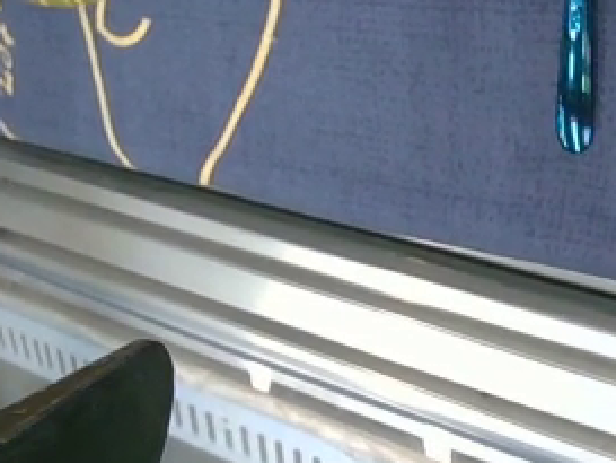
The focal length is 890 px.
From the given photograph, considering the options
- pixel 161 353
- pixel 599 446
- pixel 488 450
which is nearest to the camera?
pixel 161 353

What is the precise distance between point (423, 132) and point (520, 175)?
0.124ft

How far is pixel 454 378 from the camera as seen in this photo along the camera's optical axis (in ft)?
1.09

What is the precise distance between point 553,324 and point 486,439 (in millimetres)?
62

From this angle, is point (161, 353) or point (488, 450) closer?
point (161, 353)

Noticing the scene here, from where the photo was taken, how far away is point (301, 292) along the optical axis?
368mm

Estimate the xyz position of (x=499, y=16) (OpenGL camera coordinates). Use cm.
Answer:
(5.8, 6.5, -26.0)

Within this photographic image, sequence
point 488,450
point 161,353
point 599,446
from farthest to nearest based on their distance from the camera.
point 488,450, point 599,446, point 161,353

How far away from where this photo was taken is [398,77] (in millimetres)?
295

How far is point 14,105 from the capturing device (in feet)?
1.46

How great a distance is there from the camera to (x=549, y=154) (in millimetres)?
267

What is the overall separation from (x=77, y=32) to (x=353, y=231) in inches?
5.92

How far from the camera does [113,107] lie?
1.298 ft

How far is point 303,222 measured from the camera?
1.183ft

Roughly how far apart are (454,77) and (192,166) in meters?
0.14

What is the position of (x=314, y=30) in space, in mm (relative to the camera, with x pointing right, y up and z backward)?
(3, 70, -310)

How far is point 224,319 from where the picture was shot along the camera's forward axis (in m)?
0.41

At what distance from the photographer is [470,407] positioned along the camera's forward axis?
33.1 cm

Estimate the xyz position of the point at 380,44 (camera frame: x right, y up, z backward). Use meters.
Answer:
(0.025, 0.062, -0.294)

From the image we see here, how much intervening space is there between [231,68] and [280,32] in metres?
0.03

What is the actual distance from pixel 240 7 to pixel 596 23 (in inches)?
5.44

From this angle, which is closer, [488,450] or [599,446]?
[599,446]
